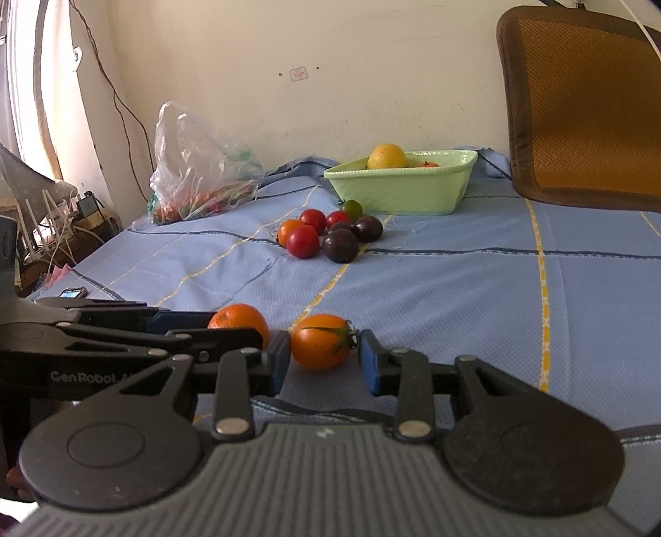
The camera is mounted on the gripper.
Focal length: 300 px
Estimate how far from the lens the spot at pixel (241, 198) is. About 21.8 inches
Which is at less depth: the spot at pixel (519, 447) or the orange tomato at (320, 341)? The spot at pixel (519, 447)
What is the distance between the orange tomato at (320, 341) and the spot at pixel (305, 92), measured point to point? About 19.9 inches
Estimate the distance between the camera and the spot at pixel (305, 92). About 19.7 inches
